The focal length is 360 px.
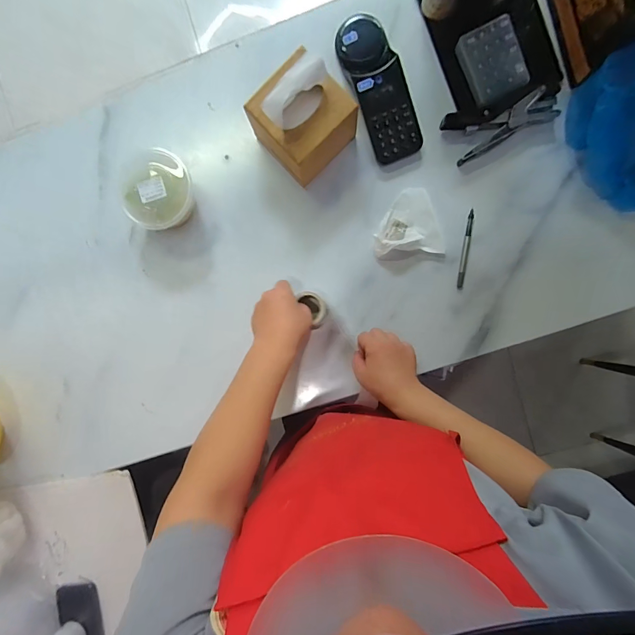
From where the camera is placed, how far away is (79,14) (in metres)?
1.62

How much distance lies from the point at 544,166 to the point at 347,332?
392 mm

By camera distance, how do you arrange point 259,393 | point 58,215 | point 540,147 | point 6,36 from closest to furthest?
1. point 259,393
2. point 540,147
3. point 58,215
4. point 6,36

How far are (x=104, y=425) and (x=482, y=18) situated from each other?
91.0 cm

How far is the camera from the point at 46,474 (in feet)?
2.09

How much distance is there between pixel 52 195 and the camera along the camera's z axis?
647 millimetres

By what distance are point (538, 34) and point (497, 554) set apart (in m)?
0.73

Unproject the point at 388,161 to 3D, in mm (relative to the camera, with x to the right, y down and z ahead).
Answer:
(113, -241, 599)

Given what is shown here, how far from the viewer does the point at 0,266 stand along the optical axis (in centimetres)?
66.0

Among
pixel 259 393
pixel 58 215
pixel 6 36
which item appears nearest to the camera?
pixel 259 393

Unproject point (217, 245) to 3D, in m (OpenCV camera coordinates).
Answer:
(-0.168, -0.115, 0.621)

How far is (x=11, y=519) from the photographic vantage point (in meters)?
0.61

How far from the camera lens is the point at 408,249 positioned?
1.926 feet

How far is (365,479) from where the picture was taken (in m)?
0.31

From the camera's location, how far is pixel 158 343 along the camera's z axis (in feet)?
2.07

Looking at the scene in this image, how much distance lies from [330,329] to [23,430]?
60.8 centimetres

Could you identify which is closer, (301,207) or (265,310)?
(265,310)

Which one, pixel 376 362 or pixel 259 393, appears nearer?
pixel 259 393

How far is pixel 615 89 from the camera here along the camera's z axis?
50.6 centimetres

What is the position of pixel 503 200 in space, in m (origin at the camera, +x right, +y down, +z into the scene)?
(0.291, -0.177, 0.586)

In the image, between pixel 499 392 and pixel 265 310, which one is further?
pixel 499 392

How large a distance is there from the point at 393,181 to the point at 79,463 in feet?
2.41

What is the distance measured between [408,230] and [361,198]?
92mm
